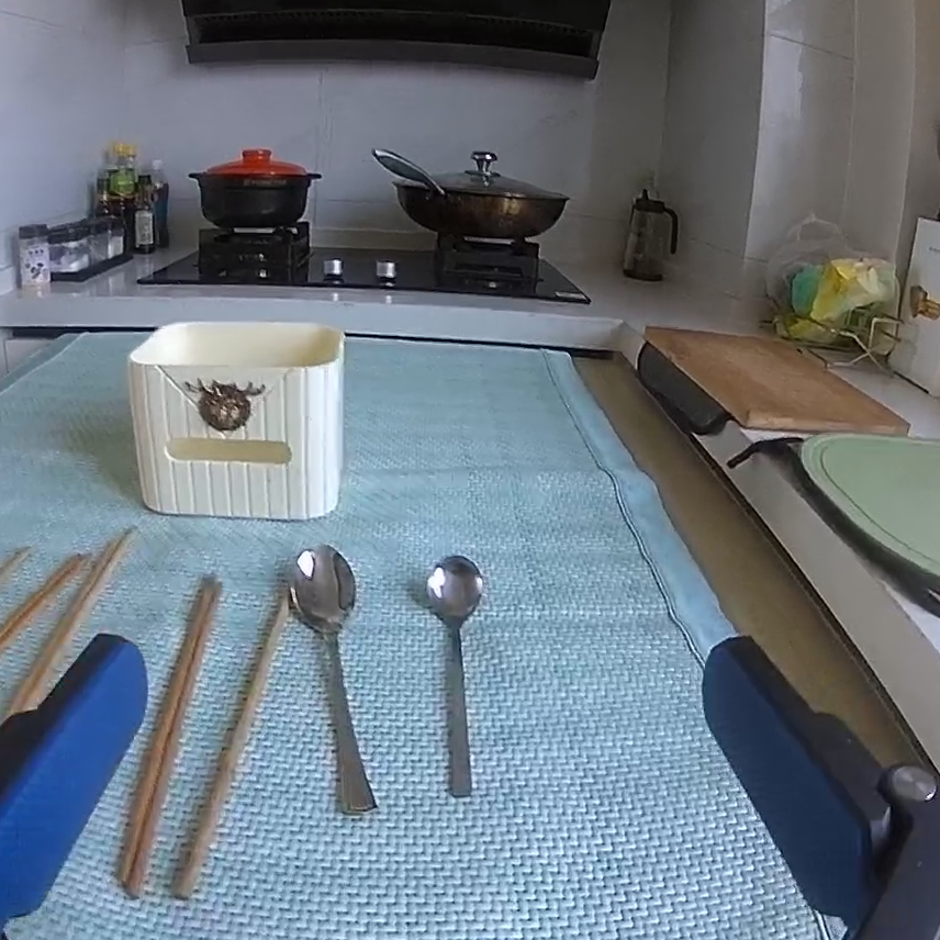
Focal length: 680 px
[request] If a robot cleared objects in order of distance from the camera, nearest first, would the smaller spoon at column 454, row 588 be cleared before the red lid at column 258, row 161?
a) yes b) no
[reply] a
[request] If the picture were mirrored vertically, on which side of the smaller spoon at column 454, row 588 would the red lid show up, right or left?
a) left b) right
[reply] a
[request] If a background remover erased everything farther away than the nearer of the smaller spoon at column 454, row 588 and the red lid, would the smaller spoon at column 454, row 588 survive?
a) no b) yes
[reply] b
[request] If one person said the smaller spoon at column 454, row 588 is left of the red lid and another said the red lid is left of the smaller spoon at column 454, row 588, which claim would be wrong, the second claim or the first claim?
a) the second claim b) the first claim
[reply] b
[request] The cream utensil holder at column 234, row 404 lands on which side, left or right, if the image is flipped side-to-side?
a) left b) right
[reply] b
